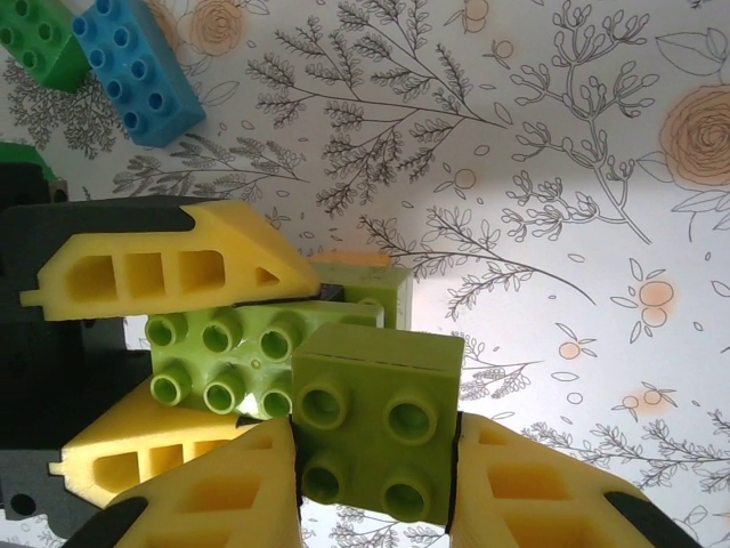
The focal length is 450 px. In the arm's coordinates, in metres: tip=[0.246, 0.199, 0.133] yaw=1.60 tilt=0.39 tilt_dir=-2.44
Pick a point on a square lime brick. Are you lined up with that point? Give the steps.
Square lime brick: at (379, 420)
Where the gripper would land: (374, 443)
Gap right in the image ≈ 0.003 m
Gap up in the image ≈ 0.011 m
Image right, in the arm's axes = (cos(yaw), sin(yaw)) = (cos(1.60), sin(1.60)) = (-0.029, 1.000)
Image up, in the arm's axes = (-sin(yaw), cos(yaw)) = (-1.000, -0.029)
Move = gap right · image right + gap up · image up = 0.003 · (-0.029, 1.000) + 0.011 · (-1.000, -0.029) = (-0.011, 0.003) m
Goal = tip + move = (0.246, 0.199) + (-0.011, 0.003) = (0.235, 0.202) m
Distance to move = √((-0.011)² + 0.003²) = 0.011 m
Lined up (within 0.02 m)? 0.011 < 0.02, so yes
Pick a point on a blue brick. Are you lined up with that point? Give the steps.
Blue brick: at (137, 69)
Where the gripper would land: (374, 443)
Gap right in the image ≈ -0.132 m
Gap up in the image ≈ 0.116 m
Image right, in the arm's axes = (cos(yaw), sin(yaw)) = (cos(1.60), sin(1.60)) = (-0.029, 1.000)
Image up, in the arm's axes = (-sin(yaw), cos(yaw)) = (-1.000, -0.029)
Move = gap right · image right + gap up · image up = -0.132 · (-0.029, 1.000) + 0.116 · (-1.000, -0.029) = (-0.112, -0.135) m
Goal = tip + move = (0.246, 0.199) + (-0.112, -0.135) = (0.134, 0.064) m
Distance to move = √((-0.112)² + (-0.135)²) = 0.175 m
Lined up (within 0.02 m)? 0.175 ≥ 0.02, so no
